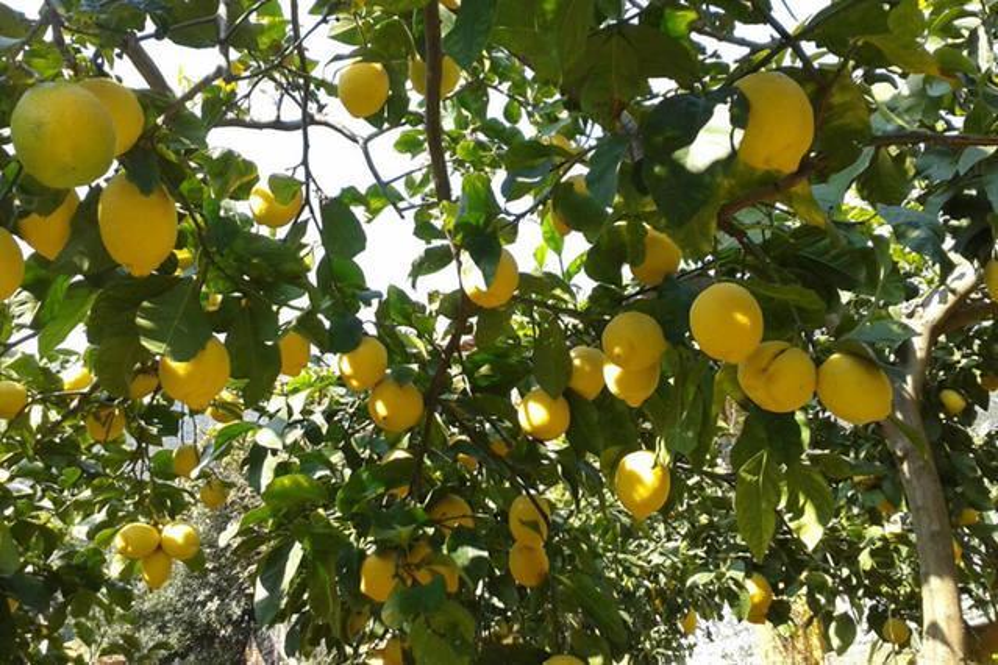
Operator: The ripe lemon at (63, 135) to pixel (245, 362), how far?
Robot: 33.5 cm
Operator: How far does the ripe lemon at (63, 135) lie from the point of view of this shot?
Robot: 91.5 cm
Operator: Pixel (80, 145) is how far from the camera?
Robot: 91.5 cm
Operator: Say the depth of pixel (245, 362).
Robot: 120.1 cm
Operator: How far does pixel (124, 208) lie from the point of view of this shot?
Robot: 102.2 cm
Operator: Say how far pixel (80, 145) is from pixel (124, 208).
Robot: 11.2 cm
